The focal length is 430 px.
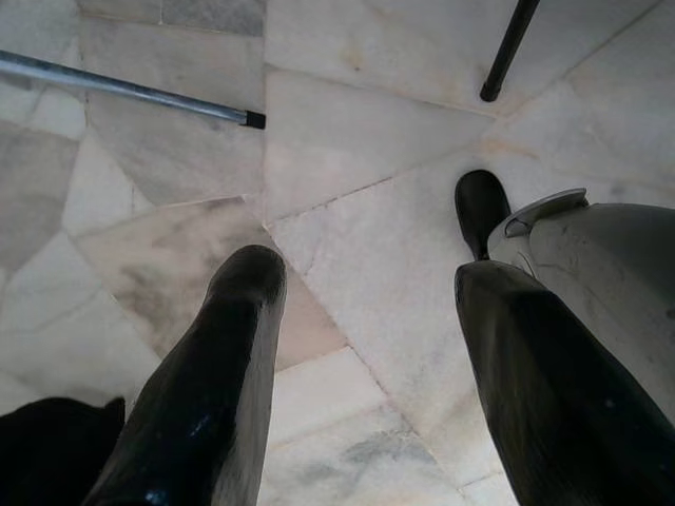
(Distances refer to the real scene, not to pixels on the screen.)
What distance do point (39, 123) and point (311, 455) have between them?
730 mm

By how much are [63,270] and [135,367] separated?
216mm

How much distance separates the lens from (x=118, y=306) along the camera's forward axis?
744 mm

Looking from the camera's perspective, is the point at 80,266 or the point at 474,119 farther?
the point at 80,266

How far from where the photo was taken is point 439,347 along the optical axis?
64.5 cm

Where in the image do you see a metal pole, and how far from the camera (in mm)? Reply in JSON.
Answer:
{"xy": [126, 89], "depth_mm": 510}

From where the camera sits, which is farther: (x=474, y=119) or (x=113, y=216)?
(x=113, y=216)

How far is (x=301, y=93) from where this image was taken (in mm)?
632

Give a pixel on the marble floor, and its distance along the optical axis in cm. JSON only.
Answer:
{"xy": [359, 117], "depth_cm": 62.2}

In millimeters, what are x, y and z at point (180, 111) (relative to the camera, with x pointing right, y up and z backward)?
(-250, 224, -667)

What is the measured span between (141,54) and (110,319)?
1.485ft

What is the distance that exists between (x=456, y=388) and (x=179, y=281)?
47.8 centimetres

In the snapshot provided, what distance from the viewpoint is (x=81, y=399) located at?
0.80m

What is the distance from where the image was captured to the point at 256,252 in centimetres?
9.7

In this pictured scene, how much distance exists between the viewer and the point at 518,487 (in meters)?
0.07

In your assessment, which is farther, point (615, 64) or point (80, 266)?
point (80, 266)

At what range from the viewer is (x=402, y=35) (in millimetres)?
597

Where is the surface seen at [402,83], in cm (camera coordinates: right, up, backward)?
(9.0, 24.3, -60.6)

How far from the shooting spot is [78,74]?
1.571 ft
